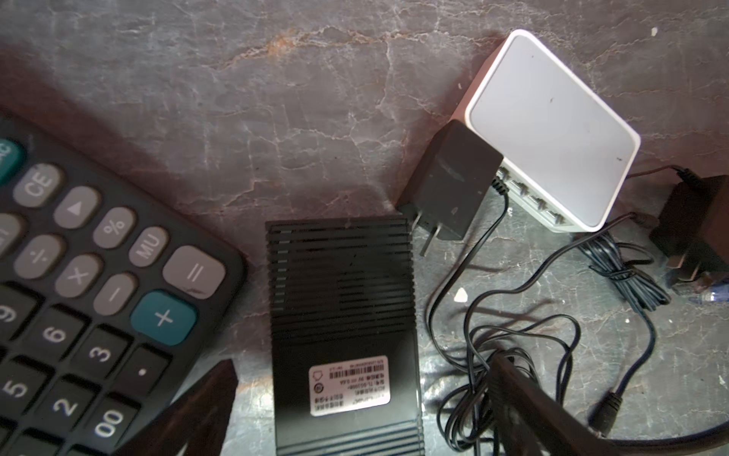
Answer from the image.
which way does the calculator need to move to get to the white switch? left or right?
right
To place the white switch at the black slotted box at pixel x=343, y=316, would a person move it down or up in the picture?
down
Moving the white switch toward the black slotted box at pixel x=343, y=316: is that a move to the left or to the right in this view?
left
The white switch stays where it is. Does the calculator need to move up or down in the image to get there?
up
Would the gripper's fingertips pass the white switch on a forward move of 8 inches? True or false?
true
